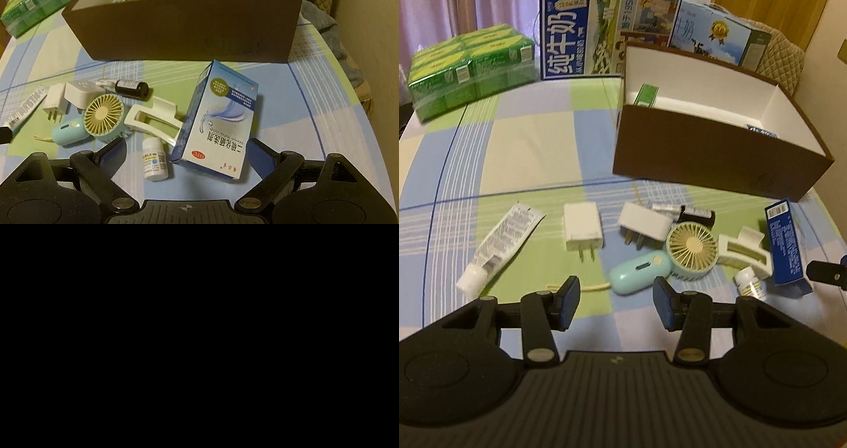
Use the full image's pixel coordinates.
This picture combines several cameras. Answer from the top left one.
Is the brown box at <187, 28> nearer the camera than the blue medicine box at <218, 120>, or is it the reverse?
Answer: That's the blue medicine box.
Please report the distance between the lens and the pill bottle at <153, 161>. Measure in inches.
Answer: It's about 9.1in away.
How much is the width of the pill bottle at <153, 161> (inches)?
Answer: Around 1.1in, I'd say.
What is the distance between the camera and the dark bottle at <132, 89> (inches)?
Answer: I'd say 11.7in.
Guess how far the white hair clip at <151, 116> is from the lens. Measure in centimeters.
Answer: Maybe 26.9cm.
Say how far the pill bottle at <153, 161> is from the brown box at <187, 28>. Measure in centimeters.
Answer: Straight line: 17.3cm.
